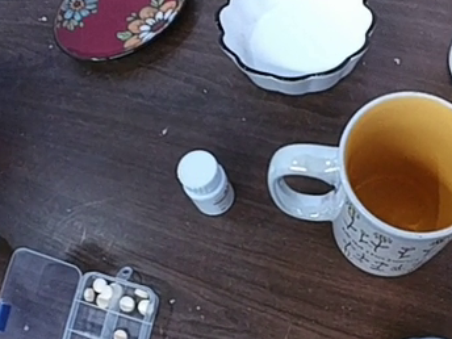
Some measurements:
The estimated width of the white bottle at pixel [203, 179] is 31 millimetres.
The nearer to the camera, of the white bowl at pixel [296, 28] and the cream mug at pixel [407, 172], is the cream mug.
